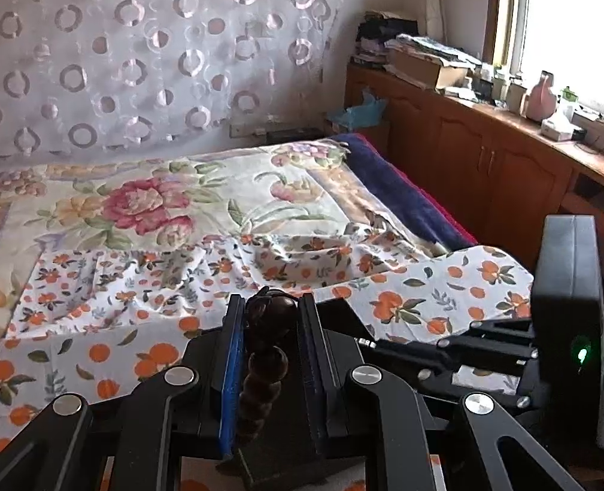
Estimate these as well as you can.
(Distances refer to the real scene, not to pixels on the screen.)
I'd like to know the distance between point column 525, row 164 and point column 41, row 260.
About 1.633 m
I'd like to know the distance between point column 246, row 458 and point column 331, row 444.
About 0.163 m
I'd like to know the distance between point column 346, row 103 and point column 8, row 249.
About 2.030 m
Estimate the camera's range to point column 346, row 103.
About 2.205 m
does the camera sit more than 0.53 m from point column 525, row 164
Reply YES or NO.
YES
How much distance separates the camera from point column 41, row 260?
About 0.739 m
